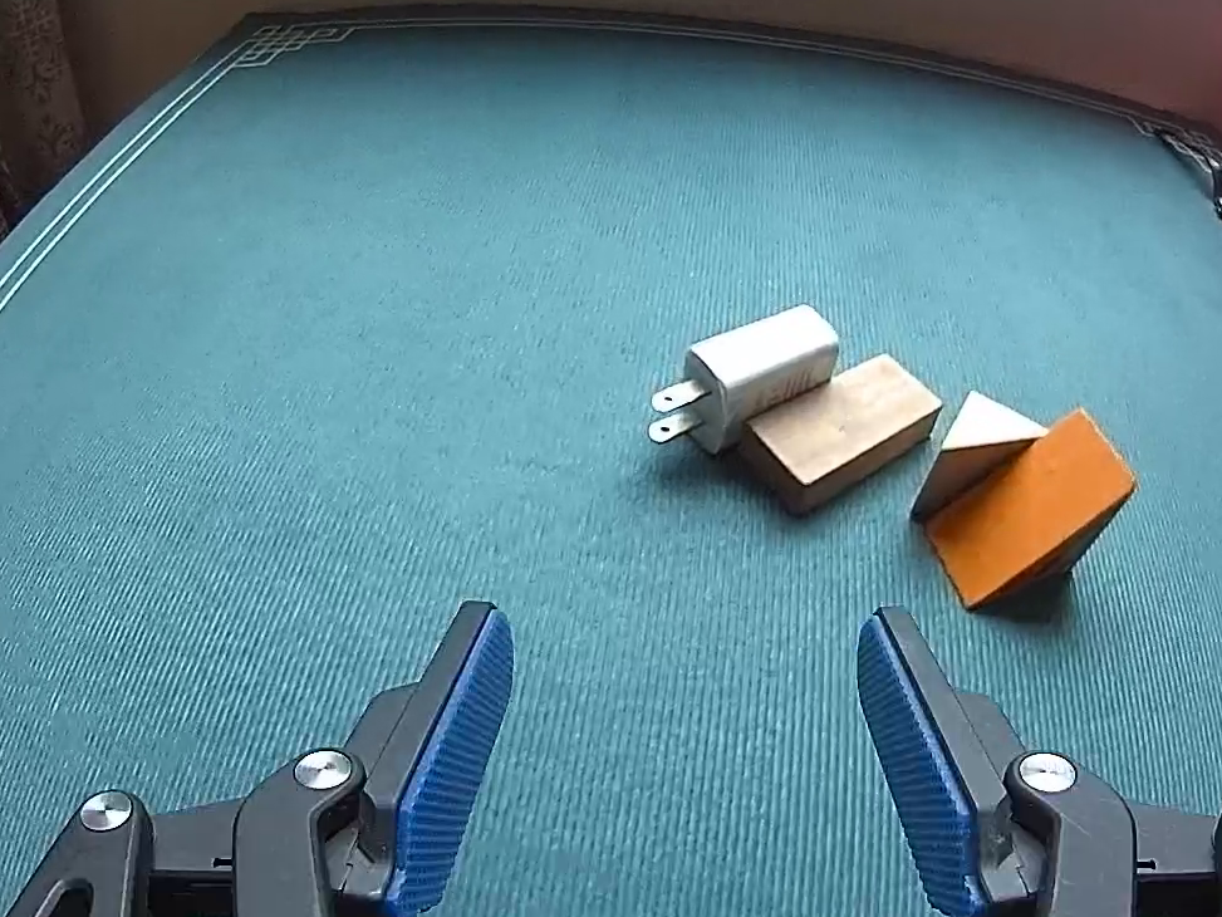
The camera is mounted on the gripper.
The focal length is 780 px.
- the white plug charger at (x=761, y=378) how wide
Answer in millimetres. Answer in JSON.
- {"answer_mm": 26}
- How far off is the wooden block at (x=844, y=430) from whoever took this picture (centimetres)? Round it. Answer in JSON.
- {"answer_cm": 22}
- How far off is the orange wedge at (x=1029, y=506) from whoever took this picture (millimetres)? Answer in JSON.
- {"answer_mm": 197}
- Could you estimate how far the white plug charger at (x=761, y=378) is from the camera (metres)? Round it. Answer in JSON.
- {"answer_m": 0.21}
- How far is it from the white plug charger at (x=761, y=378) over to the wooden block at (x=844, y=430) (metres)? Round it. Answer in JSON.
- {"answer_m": 0.03}
